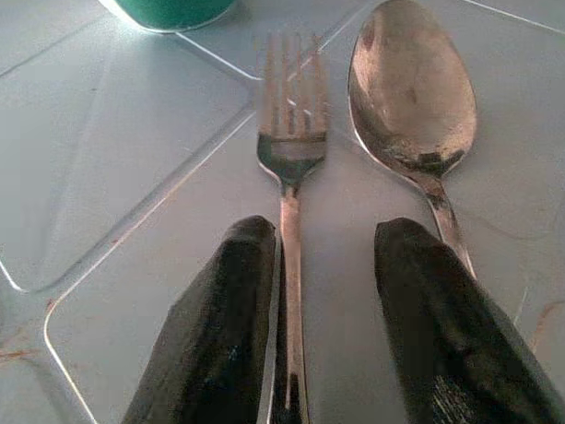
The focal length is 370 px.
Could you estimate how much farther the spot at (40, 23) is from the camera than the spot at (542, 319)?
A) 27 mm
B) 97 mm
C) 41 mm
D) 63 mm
B)
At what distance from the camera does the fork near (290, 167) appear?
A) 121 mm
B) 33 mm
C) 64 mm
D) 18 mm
A)
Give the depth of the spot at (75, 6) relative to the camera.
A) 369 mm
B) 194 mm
B)
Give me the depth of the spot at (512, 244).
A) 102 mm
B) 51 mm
A)
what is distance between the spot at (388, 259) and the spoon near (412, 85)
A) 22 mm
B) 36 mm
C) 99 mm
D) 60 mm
D)
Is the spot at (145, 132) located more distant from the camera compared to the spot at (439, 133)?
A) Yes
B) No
A)
